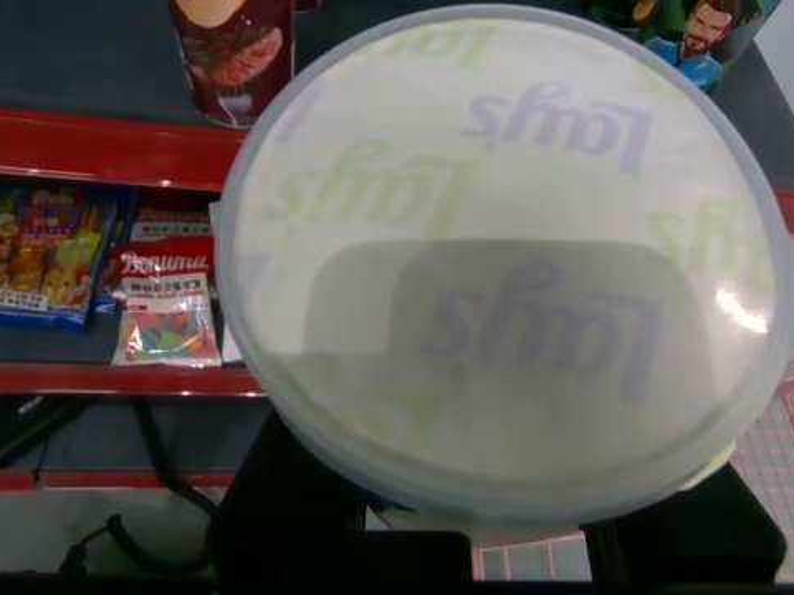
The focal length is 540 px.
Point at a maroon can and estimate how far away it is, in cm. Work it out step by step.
Pixel: (234, 32)
Opposite edges: (184, 64), (291, 64)
Span in pixels = 291 − 184 = 107 px
Physical span ≈ 5.8 cm
Distance = focal length × physical span ÷ span in pixels = 540 × 5.8 ÷ 107 = 29.3 cm
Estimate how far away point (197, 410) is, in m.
1.053
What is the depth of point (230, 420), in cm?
105.3
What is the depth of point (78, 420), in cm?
101.0
